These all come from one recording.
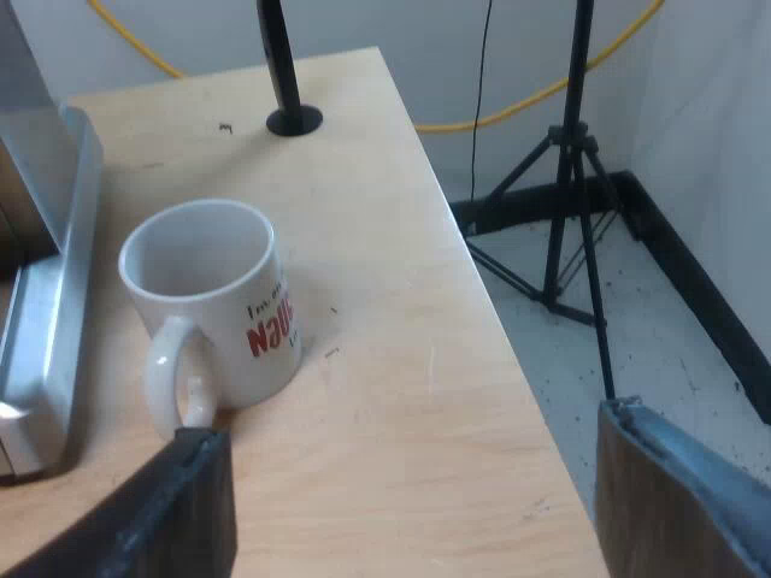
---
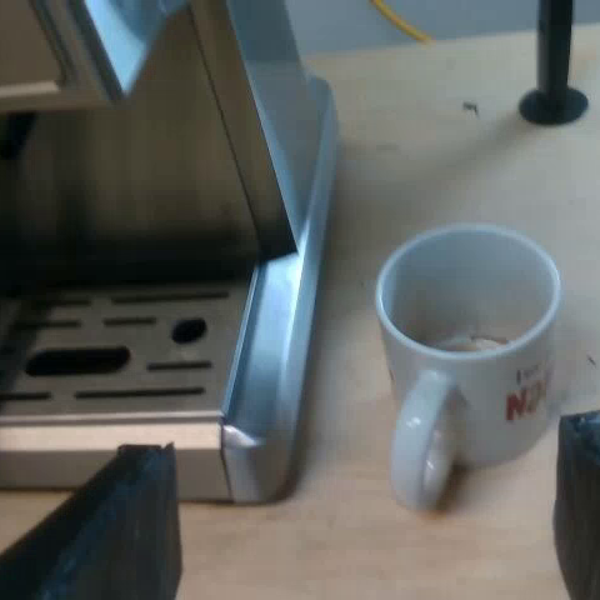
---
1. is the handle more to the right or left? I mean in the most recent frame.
right
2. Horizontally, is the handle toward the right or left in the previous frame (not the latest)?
left
